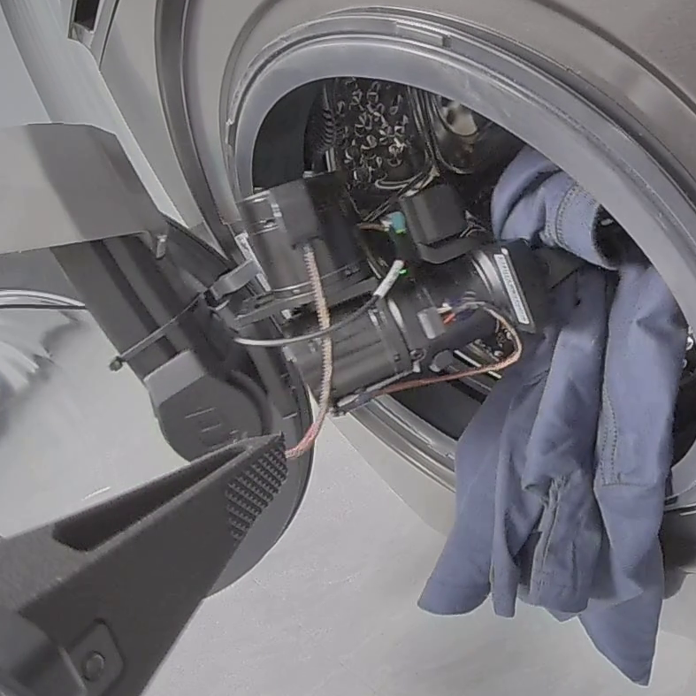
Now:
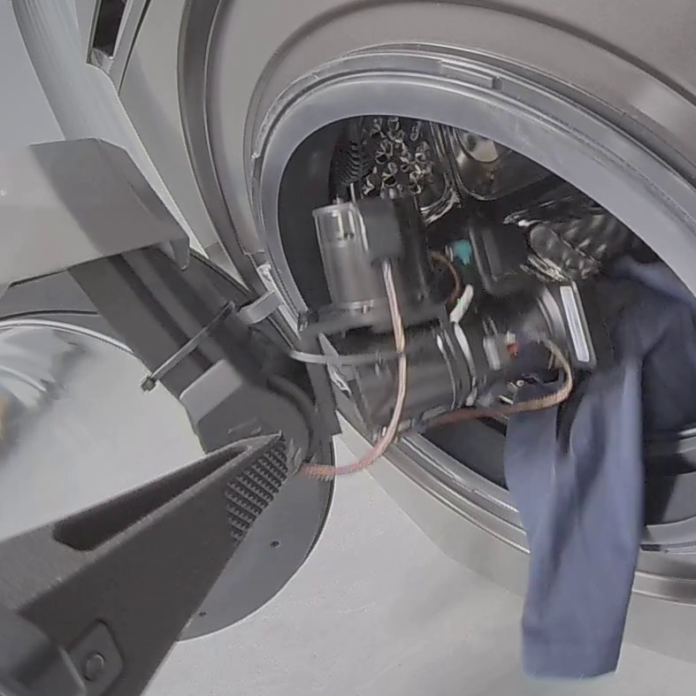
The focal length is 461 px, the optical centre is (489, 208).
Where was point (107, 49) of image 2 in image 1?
[87, 24]
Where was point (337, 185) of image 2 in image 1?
[312, 153]
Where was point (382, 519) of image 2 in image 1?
[363, 490]
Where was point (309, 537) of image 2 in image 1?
[289, 511]
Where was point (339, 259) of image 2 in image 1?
moved
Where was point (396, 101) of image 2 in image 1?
[358, 62]
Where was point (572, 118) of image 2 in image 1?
[525, 77]
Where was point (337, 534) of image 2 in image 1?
[318, 506]
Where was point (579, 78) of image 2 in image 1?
[532, 38]
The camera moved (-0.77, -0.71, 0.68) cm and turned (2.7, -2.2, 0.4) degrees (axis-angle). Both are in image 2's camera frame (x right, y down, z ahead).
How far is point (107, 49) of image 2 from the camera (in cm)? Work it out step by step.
Same point in image 1: (87, 24)
Lens distortion: too large to triangulate
Depth by eye ~ 29.6 cm
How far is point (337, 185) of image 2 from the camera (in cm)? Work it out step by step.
Same point in image 1: (312, 153)
Lens distortion: too large to triangulate
Depth by eye ~ 30.9 cm
